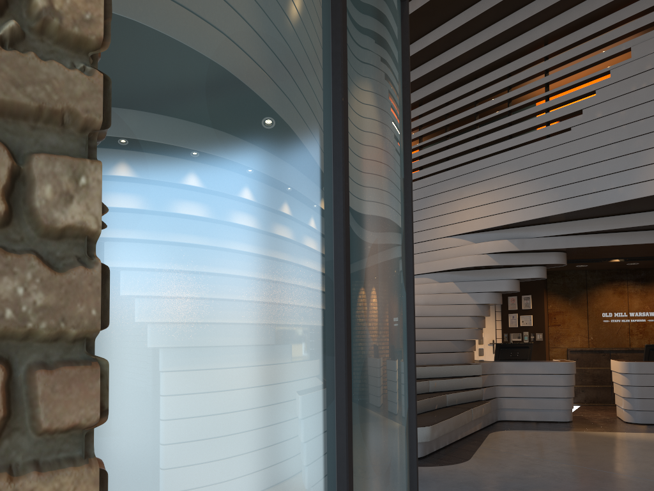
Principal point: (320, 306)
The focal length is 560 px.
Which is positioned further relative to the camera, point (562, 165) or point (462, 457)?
point (562, 165)

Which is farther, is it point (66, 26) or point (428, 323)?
point (428, 323)

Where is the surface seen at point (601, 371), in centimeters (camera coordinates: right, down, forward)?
(522, 120, 1045)

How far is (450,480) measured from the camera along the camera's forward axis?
5187 millimetres

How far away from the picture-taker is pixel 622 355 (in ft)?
34.1

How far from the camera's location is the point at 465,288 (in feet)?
28.4

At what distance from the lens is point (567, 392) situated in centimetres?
850

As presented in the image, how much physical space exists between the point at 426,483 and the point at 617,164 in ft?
14.6

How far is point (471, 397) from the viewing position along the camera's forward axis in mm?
8043

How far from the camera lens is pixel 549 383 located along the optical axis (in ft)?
28.0

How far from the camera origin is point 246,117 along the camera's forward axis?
3.18 feet

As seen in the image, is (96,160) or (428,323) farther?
(428,323)

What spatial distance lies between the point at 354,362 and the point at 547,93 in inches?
296

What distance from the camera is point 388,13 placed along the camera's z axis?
1.51 m

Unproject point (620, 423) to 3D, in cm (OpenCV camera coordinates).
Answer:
(447, 174, 839)

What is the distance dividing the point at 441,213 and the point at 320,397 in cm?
825

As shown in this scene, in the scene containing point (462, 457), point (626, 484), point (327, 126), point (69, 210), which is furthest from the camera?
point (462, 457)

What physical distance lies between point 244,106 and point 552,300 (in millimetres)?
10730

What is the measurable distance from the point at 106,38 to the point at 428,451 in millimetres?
6233

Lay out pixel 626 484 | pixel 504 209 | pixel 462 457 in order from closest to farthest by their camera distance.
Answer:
1. pixel 626 484
2. pixel 462 457
3. pixel 504 209

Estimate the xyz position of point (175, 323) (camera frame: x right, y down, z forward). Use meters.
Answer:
(-0.22, 0.03, 0.85)

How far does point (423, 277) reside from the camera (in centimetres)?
920

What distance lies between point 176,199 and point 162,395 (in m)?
0.30
